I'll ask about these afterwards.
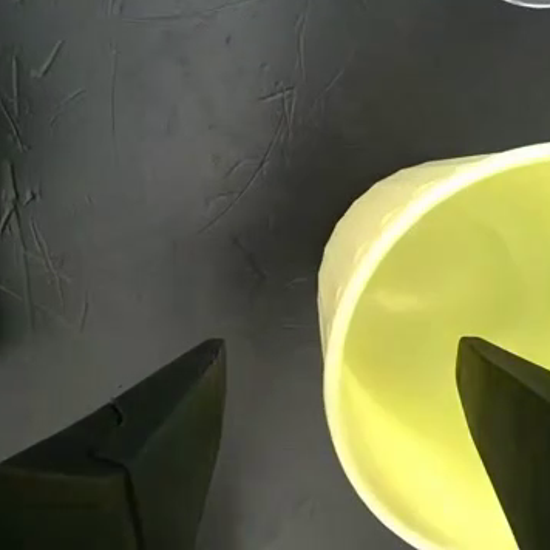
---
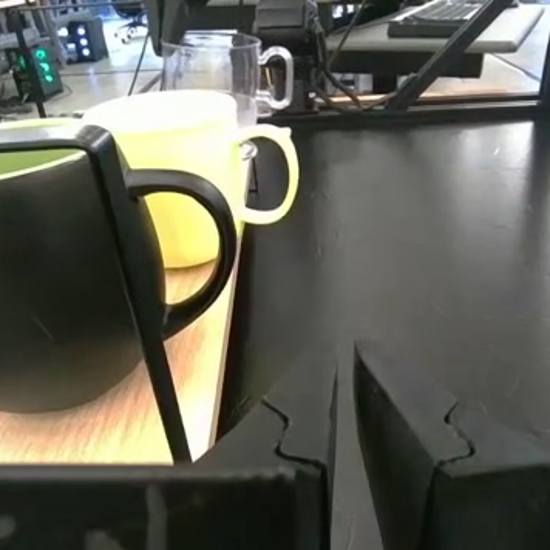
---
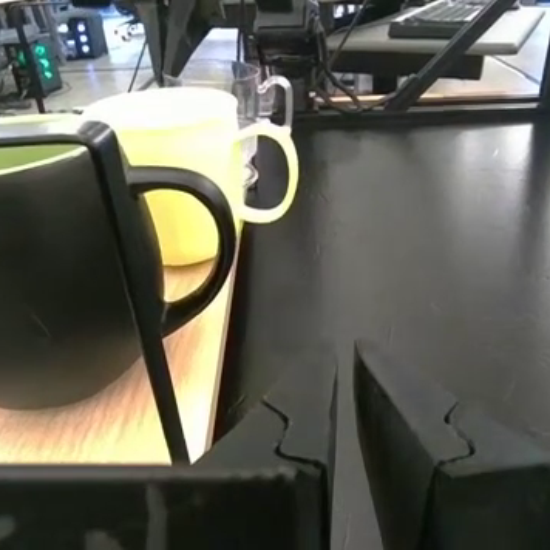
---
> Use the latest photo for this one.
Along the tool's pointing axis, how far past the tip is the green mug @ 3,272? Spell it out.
five centimetres
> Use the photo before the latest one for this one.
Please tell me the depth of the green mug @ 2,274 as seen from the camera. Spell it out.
sixteen centimetres
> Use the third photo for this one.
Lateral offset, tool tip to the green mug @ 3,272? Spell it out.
eleven centimetres left
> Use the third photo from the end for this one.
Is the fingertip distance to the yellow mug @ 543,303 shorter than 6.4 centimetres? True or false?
false
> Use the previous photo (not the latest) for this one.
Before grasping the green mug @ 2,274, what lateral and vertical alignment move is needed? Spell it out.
eleven centimetres left, zero centimetres up
